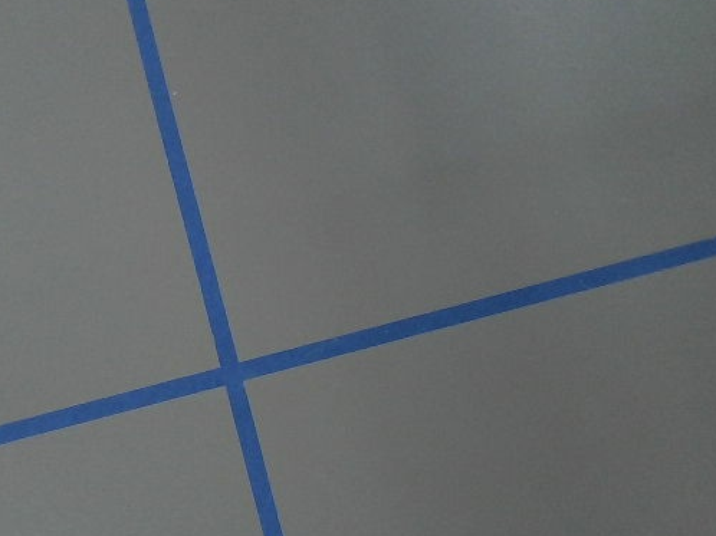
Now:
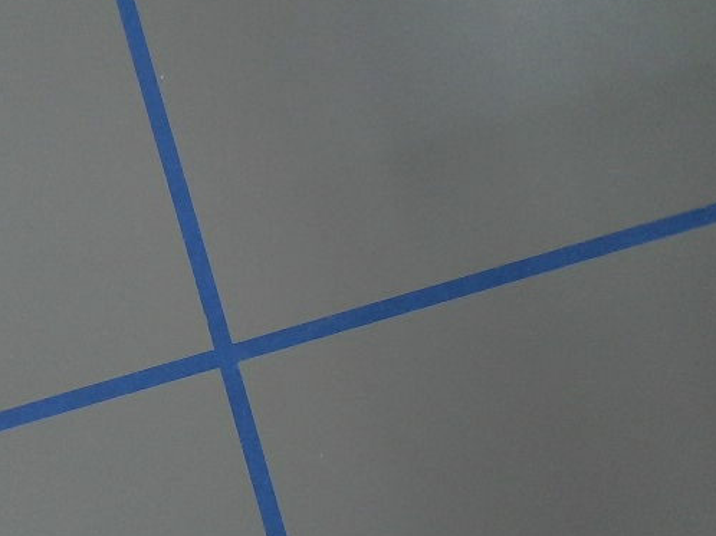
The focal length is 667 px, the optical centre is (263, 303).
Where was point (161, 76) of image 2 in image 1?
[174, 92]
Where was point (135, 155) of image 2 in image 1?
[146, 171]
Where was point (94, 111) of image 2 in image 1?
[106, 126]
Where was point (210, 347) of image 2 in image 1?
[217, 364]
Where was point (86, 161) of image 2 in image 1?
[98, 176]
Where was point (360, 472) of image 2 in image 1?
[362, 492]
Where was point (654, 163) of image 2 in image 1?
[665, 191]
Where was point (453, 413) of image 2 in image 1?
[456, 436]
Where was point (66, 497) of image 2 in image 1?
[72, 509]
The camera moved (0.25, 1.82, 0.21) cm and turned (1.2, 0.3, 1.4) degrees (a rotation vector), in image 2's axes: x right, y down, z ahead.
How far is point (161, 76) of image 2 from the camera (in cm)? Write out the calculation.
Match in image 1: (174, 92)
Lens distortion: small
Corrected for the turn = (174, 92) rotated by (-1.2, -0.3, -1.4) degrees = (166, 109)
Parallax in y = 109 - 76 = 33 px
Pixels from centre = 109 - 303 = -194 px
Depth = (focal length * move down - pixels from centre * move ahead) / parallax = (667 * 1.82 - (-194) * 0.21) / 33 = (1213.94 - (-40.74)) / 33 = 1254.68 / 33 = 38.0 cm
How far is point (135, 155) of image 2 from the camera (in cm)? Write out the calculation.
Match in image 1: (146, 171)
Lens distortion: small
Corrected for the turn = (146, 171) rotated by (-1.2, -0.3, -1.4) degrees = (140, 188)
Parallax in y = 188 - 155 = 33 px
Pixels from centre = 188 - 303 = -115 px
Depth = (focal length * move down - pixels from centre * move ahead) / parallax = (667 * 1.82 - (-115) * 0.21) / 33 = (1213.94 - (-24.15)) / 33 = 1238.09 / 33 = 37.5 cm
